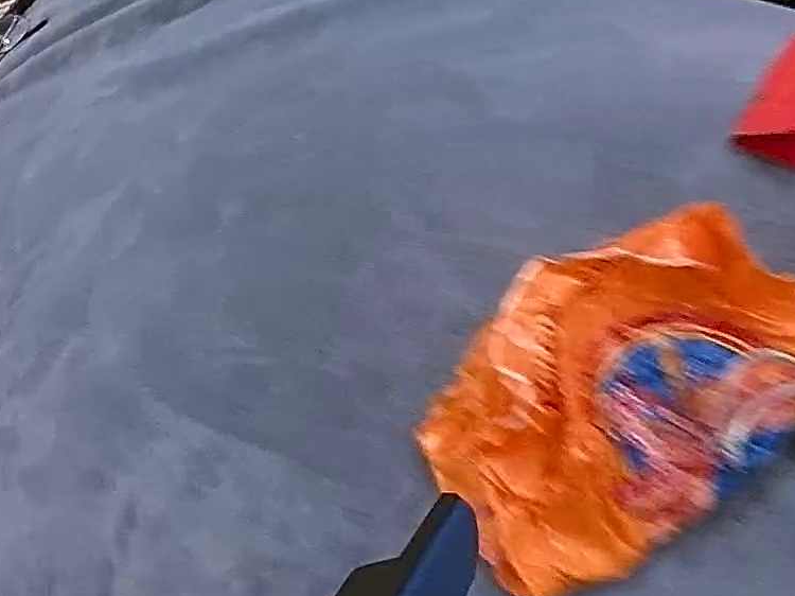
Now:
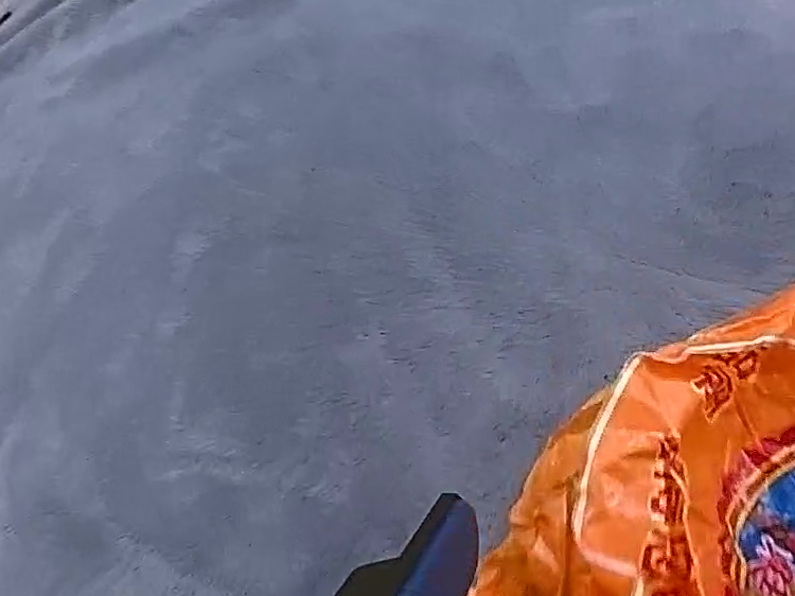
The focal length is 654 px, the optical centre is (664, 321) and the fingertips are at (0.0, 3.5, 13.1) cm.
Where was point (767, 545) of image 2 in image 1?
[621, 389]
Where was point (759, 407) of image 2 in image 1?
[619, 301]
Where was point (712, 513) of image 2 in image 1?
[583, 360]
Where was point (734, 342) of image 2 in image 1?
[599, 254]
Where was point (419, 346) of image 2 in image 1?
[396, 272]
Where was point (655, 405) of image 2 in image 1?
[547, 288]
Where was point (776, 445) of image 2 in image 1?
[630, 327]
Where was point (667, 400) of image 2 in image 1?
[555, 286]
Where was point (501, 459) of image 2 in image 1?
[453, 345]
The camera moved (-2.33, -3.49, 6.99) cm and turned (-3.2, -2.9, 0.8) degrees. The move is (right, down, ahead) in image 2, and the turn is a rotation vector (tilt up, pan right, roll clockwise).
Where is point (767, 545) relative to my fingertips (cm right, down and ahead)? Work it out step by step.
Same point in image 1: (621, 389)
Lens distortion: small
Without the rotation = (621, 389) rotated by (3.2, 2.9, -0.8) degrees = (655, 353)
Shift in y = 353 − 545 = -192 px
Pixels from centre = 353 − 321 = 32 px
Depth = (focal length × move down − pixels from centre × move ahead) ÷ shift = (654 × (-3.49) − 32 × 6.99) ÷ (-192) = (-2282.46 − 223.68) ÷ (-192) = -2506.14 ÷ (-192) = 13.1 cm
Right of the camera ≈ 2.2 cm
Down from the camera ≈ 4.7 cm
Offset = (right, down, depth) − fingertips = (2.2, 4.7, 13.1) − (0.0, 3.5, 13.1) = (2.2, 1.2, 0.0) cm
If I closed now, would that point be between the fingertips? maybe
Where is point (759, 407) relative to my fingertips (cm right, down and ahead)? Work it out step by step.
Same point in image 1: (619, 301)
Lens distortion: small
Without the rotation = (619, 301) rotated by (3.2, 2.9, -0.8) degrees = (652, 265)
Shift in y = 265 − 407 = -142 px
Pixels from centre = 265 − 321 = -56 px
Depth = (focal length × move down − pixels from centre × move ahead) ÷ shift = (654 × (-3.49) − (-56) × 6.99) ÷ (-142) = (-2282.46 − (-391.44)) ÷ (-142) = -1891.02 ÷ (-142) = 13.3 cm
Right of the camera = (x − centre x) × depth ÷ focal length = (759 − 664) × 13.3 ÷ 654 = 1.9 cm
Down from the camera = (y − centre y) × depth ÷ focal length = (407 − 321) × 13.3 ÷ 654 = 1.7 cm
Offset = (right, down, depth) − fingertips = (1.9, 1.7, 13.3) − (0.0, 3.5, 13.1) = (1.9, -1.8, 0.2) cm
If I closed now, would that point be between the fingertips? maybe
